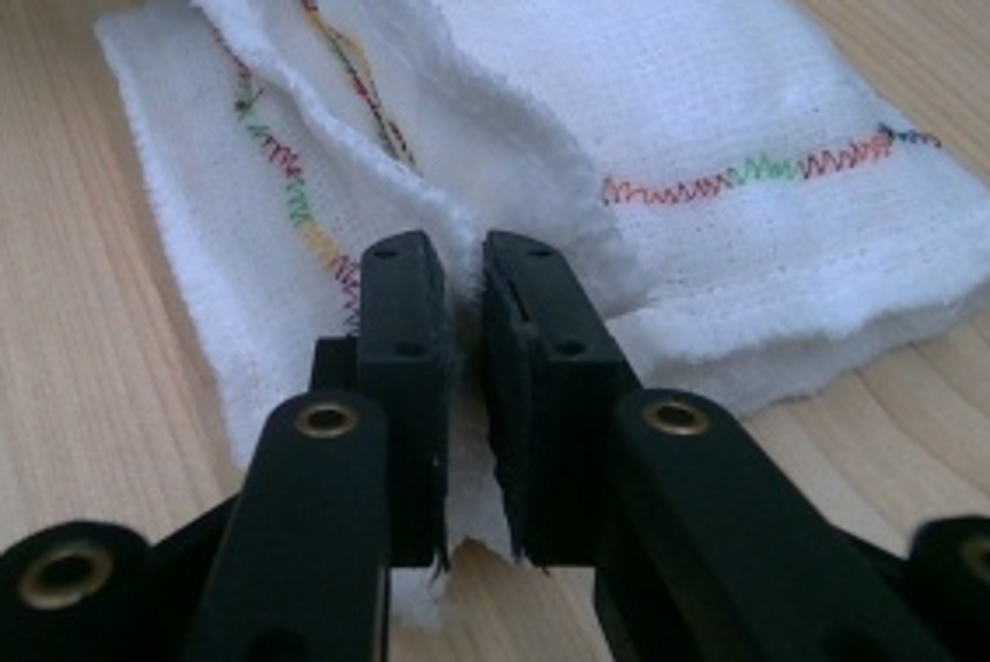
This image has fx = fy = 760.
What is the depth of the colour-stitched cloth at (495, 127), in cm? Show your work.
True size ≈ 14.4 cm
Endpoints: (141, 164), (872, 88)
Apparent size = √((872 - 141)² + (164 - 88)²) = 735 px
Distance from the camera = focal length · true size / apparent size = 760 · 14.4 / 735 = 14.9 cm
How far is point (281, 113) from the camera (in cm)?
13.4
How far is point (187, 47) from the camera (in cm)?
16.7
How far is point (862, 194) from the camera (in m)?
0.132
